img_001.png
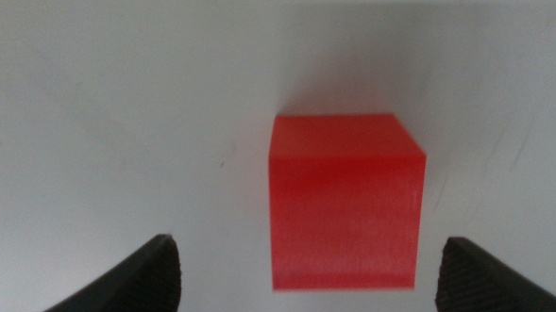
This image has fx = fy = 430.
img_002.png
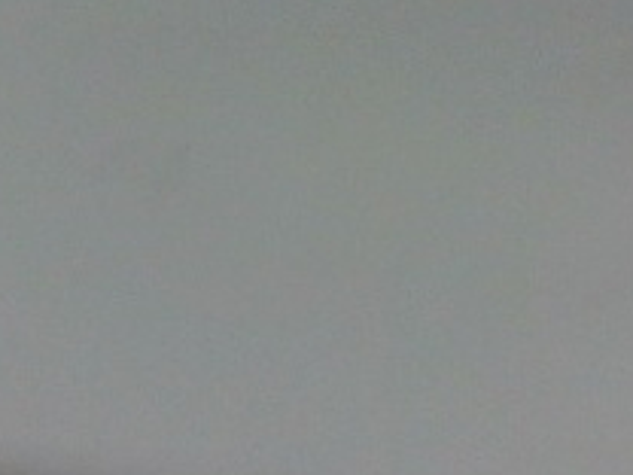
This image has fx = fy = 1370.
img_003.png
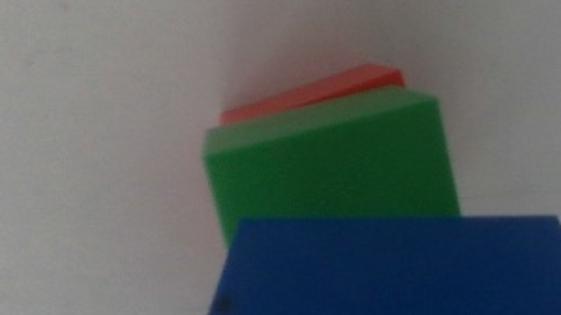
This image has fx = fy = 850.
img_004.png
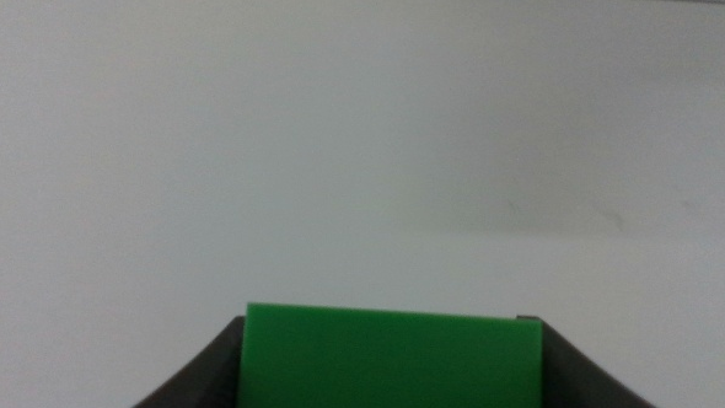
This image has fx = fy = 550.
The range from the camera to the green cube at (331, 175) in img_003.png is 17.7 centimetres.
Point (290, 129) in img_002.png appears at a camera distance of 26.1 centimetres.
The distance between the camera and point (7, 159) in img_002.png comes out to 26.2 centimetres.
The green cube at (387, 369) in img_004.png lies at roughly 9.5 centimetres from the camera.
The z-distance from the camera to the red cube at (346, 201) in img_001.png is 12.9 centimetres.
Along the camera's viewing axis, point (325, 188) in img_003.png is 17.7 centimetres out.
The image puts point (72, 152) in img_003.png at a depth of 25.7 centimetres.
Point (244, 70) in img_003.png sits 25.9 centimetres from the camera.
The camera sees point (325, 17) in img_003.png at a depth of 25.9 centimetres.
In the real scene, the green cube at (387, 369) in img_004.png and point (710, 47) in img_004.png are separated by 22.2 centimetres, point to point.
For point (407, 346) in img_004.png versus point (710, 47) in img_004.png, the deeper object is point (710, 47) in img_004.png.
